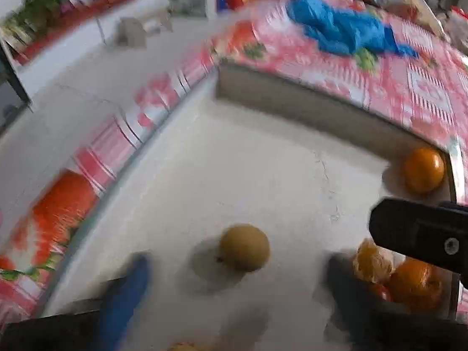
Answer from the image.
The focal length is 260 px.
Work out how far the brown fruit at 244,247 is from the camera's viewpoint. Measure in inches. 4.8in
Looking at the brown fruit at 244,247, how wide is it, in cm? 2.7cm
